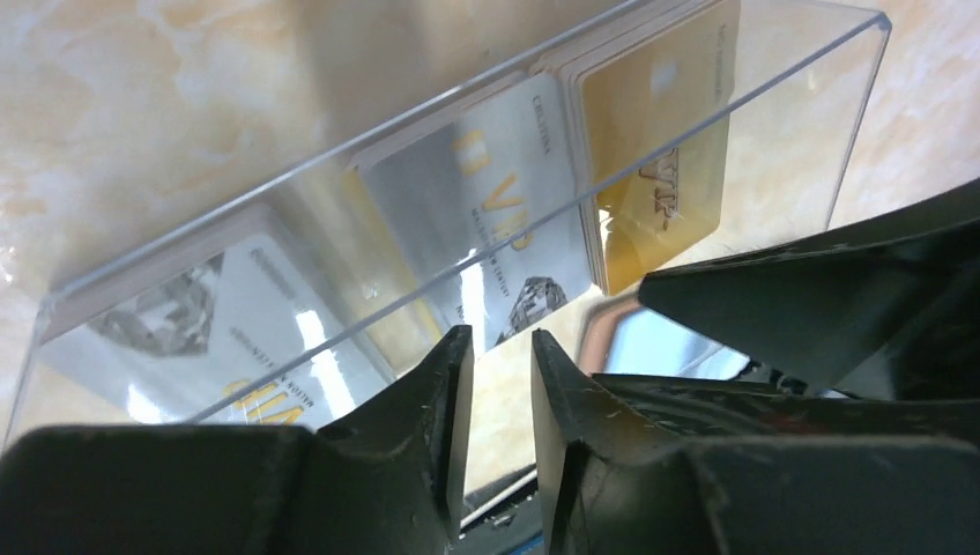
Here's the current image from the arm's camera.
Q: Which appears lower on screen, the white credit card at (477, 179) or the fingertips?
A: The fingertips.
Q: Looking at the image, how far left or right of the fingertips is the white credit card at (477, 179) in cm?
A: 0.6 cm left.
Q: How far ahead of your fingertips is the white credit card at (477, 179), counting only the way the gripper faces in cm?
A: 2.7 cm.
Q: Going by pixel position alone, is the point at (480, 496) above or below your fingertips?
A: Below.
